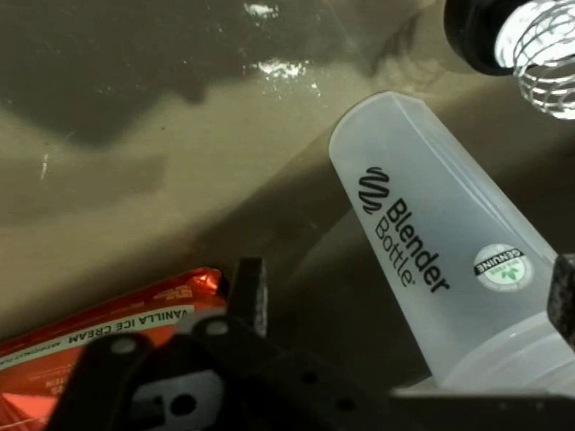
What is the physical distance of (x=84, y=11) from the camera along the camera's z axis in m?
0.233

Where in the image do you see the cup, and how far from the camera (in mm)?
(417, 223), 264 mm

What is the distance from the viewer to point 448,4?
290 mm

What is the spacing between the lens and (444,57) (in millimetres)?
322

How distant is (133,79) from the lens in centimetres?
26.5

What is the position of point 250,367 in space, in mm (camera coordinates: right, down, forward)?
(-7, 28, 98)

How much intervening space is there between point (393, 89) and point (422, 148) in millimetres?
58

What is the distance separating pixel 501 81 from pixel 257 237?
0.204 m

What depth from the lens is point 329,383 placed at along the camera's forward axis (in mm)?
89

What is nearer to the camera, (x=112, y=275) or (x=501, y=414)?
(x=501, y=414)

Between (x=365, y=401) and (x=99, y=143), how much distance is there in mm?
240

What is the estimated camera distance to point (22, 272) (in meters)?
0.339

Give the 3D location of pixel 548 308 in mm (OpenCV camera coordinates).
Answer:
(81, 29, 159)

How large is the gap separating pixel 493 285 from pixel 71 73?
215mm

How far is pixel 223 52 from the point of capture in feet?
0.884

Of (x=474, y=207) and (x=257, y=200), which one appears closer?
(x=474, y=207)

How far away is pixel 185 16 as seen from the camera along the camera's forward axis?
0.250 m

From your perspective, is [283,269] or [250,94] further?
[283,269]
